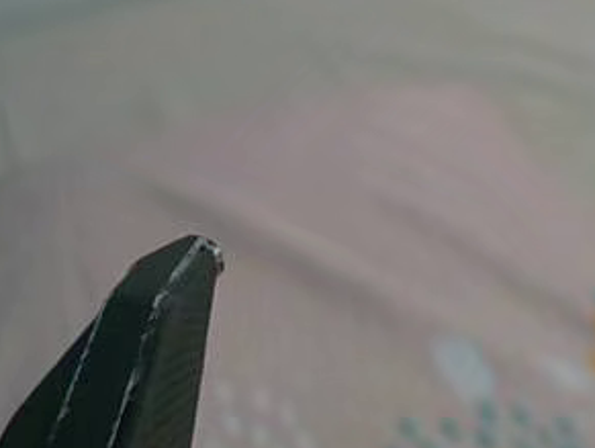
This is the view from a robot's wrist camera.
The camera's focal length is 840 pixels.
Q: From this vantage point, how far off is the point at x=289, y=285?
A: 34.1 cm
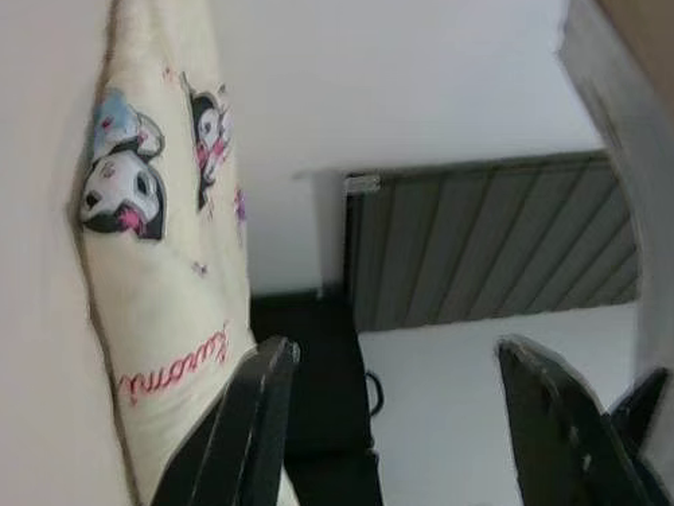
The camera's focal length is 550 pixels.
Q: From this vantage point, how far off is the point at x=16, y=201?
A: 39.1 cm
